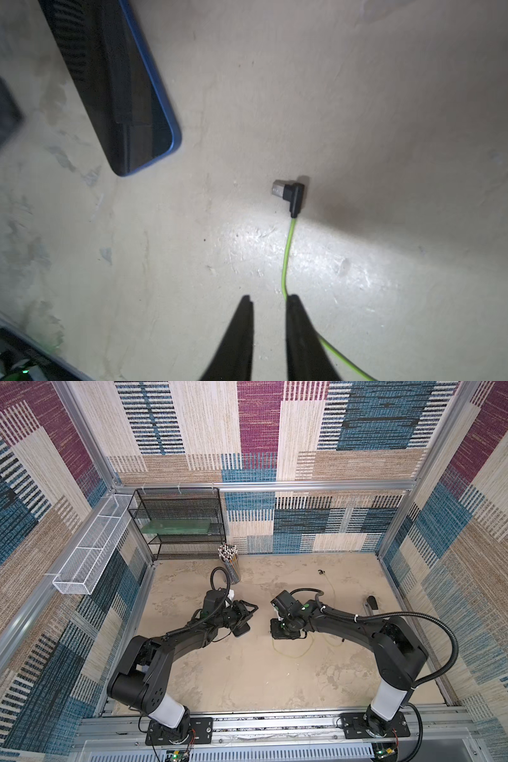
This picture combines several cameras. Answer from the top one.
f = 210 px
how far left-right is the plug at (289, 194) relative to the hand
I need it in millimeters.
Something like 11 mm right.
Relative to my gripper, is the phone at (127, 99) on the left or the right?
I'd say left.
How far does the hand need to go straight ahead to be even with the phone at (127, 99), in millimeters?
Roughly 108 mm ahead of the tips.
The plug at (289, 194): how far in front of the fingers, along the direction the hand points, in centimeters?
I'd say 5.6 cm.
